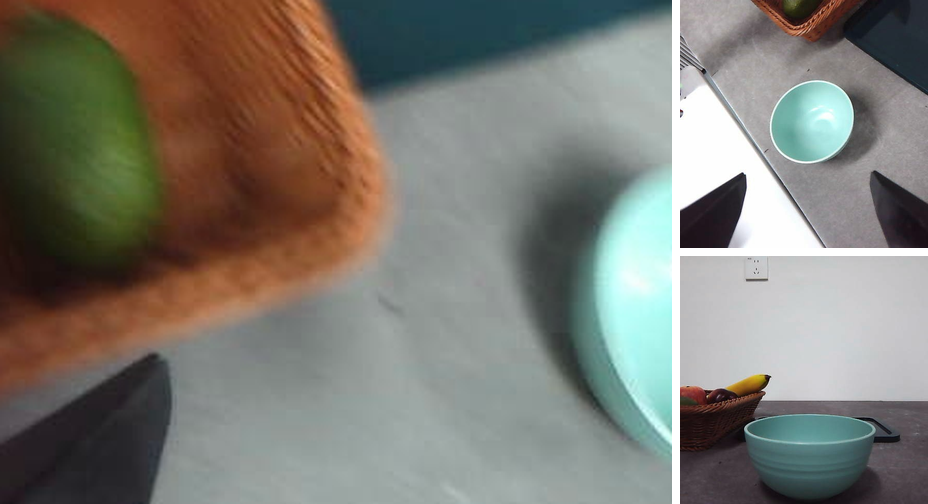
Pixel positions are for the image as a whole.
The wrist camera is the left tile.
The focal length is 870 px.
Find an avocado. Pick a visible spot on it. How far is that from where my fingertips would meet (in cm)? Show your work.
Where the fingertips would meet: pixel (445, 374), depth ≈ 12.3 cm
Avocado: pixel (71, 141), depth ≈ 26.4 cm
Ahead = object depth - fingertip depth = 26.4 - 12.3 = 14.1 cm
Right of the fingertips ≈ -11.2 cm
Down from the fingertips ≈ -3.7 cm
Straight-line distance = sqrt(ahead^2 + right^2 + down^2) = sqrt(14.1^2 + (-11.2)^2 + (-3.7)^2) = 18.4 cm
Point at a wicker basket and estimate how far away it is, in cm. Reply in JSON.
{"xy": [290, 87], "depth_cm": 31.6}
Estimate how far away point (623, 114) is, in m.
0.431
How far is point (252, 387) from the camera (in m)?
0.317
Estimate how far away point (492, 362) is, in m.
0.357
